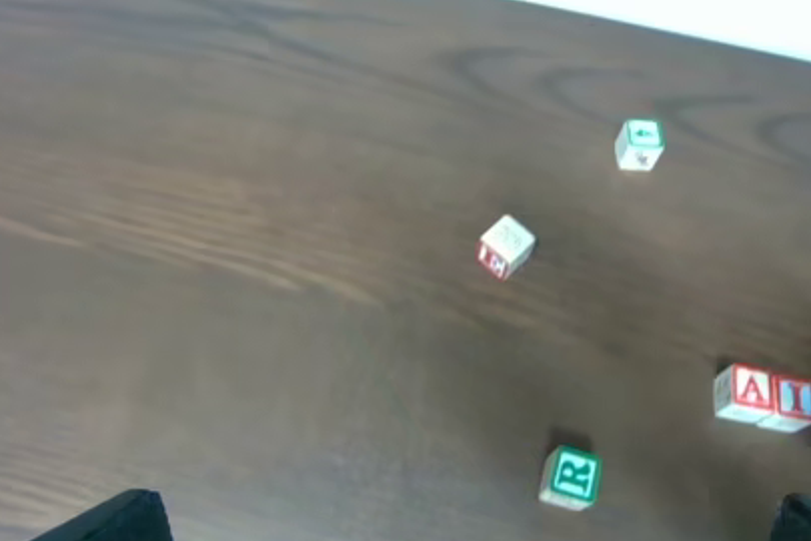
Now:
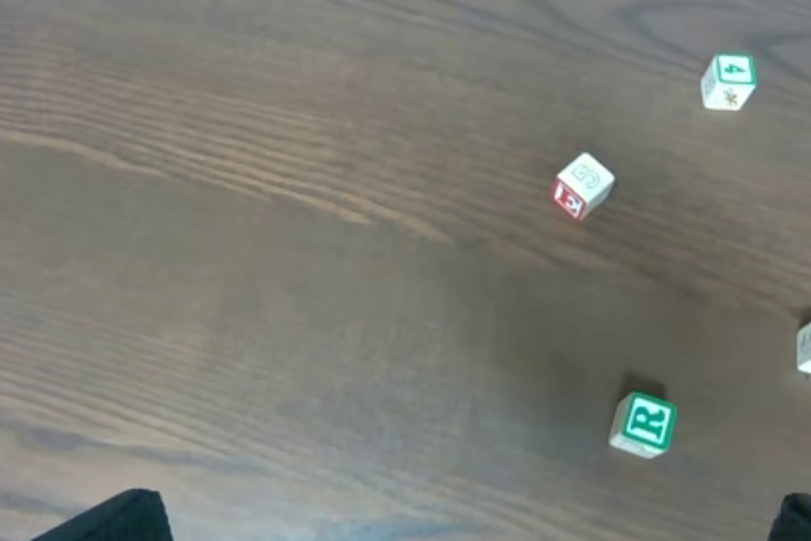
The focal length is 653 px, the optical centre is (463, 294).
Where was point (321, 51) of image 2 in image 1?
[248, 119]
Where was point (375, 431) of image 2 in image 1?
[306, 499]
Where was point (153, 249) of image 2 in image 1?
[74, 321]
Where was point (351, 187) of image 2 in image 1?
[279, 253]
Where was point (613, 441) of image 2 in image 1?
[543, 496]
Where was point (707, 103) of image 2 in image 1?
[621, 164]
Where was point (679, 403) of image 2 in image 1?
[604, 455]
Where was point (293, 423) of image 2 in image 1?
[221, 495]
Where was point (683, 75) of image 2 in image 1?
[598, 138]
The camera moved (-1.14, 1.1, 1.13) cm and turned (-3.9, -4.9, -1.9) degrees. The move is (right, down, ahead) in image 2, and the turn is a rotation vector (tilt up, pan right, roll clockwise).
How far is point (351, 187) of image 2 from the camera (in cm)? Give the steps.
Match in image 1: (279, 253)
Lens distortion: small
Corrected for the turn = (279, 253) rotated by (3.9, 4.9, 1.9) degrees = (339, 204)
Shift in y = 204 − 187 = 17 px
Pixels from centre = 204 − 294 = -90 px
Depth = (focal length × move down − pixels from centre × move ahead) / shift = (653 × 1.1 − (-90) × 1.13) / 17 = (718.3 − (-101.7)) / 17 = 820 / 17 = 48.2 cm
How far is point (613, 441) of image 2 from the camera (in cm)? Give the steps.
Match in image 1: (543, 496)
Lens distortion: small
Corrected for the turn = (543, 496) rotated by (3.9, 4.9, 1.9) degrees = (592, 454)
Shift in x = 592 − 613 = -21 px
Pixels from centre = 592 − 463 = 129 px
Depth = (focal length × move right − pixels from centre × move ahead) / shift = (653 × (-1.14) − 129 × 1.13) / (-21) = (-744.42 − 145.77) / (-21) = -890.19 / (-21) = 42.4 cm
